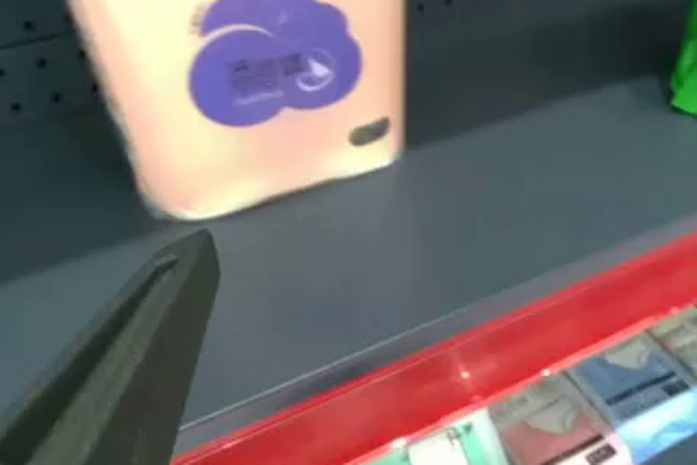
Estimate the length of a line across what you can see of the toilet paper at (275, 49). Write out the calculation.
Physical span: about 15.8 cm
Edge pixels: (87, 49), (402, 49)
Apparent span = 402 - 87 = 315 px
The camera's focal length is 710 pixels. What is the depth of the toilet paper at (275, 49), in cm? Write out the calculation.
Depth = focal length * physical span / apparent span = 710 * 15.8 / 315 = 35.6 cm
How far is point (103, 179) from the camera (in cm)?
43.3
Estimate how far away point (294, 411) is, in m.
0.31
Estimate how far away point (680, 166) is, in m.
0.42
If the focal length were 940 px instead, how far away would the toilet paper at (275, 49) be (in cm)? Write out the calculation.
Depth = focal length * physical span / apparent span = 940 * 15.8 / 315 = 47.1 cm
